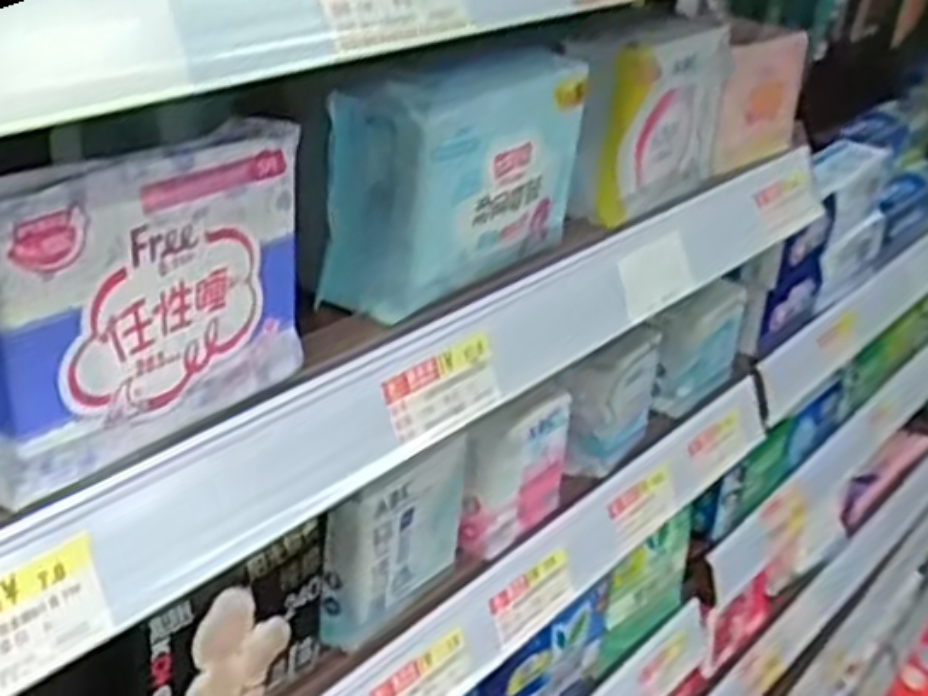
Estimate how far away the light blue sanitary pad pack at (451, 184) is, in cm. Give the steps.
Endpoints: (411, 66), (409, 315)
Real span ≈ 9.6 cm
Span in the image = √((411 − 409)² + (315 − 66)²) = 249 px
Focal length ≈ 1240 px
Depth = focal length × real span / span in the image = 1240 × 9.6 / 249 = 47.8 cm
